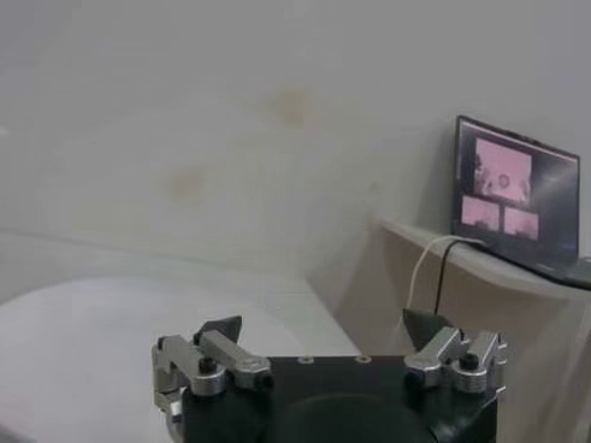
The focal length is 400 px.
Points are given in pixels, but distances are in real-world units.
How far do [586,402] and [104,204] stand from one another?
1086mm

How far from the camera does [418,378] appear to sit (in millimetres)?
149

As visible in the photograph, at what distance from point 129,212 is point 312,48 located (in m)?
0.447

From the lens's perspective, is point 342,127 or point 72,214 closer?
point 72,214

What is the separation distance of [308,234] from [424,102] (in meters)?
0.366

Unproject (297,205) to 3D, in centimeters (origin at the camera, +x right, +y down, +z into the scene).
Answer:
(0.5, -3.2, 79.3)

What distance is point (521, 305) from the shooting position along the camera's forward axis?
98.2 centimetres

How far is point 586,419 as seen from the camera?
2.829 feet

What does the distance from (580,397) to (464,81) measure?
2.470 feet

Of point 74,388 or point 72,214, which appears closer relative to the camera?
point 74,388

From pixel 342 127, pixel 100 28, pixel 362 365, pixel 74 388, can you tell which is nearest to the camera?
pixel 362 365

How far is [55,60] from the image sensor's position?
2.118ft

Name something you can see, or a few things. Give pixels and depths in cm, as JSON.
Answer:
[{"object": "plate", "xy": [98, 348], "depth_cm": 39.6}]

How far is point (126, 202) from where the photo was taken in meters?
0.704

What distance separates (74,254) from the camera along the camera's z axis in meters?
0.636

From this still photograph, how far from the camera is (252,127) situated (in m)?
0.739

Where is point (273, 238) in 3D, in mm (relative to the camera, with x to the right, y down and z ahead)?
(-42, 35, 793)

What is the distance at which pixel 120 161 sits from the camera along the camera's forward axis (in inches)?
27.15
